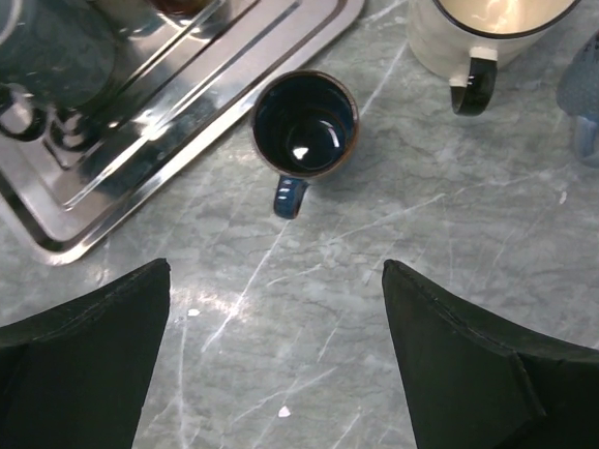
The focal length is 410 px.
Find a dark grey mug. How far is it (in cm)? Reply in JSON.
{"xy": [585, 96], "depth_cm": 24.8}
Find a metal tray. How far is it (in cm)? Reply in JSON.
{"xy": [191, 76], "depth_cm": 32.5}
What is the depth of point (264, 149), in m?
0.246
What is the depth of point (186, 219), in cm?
32.9
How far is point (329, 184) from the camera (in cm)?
31.3
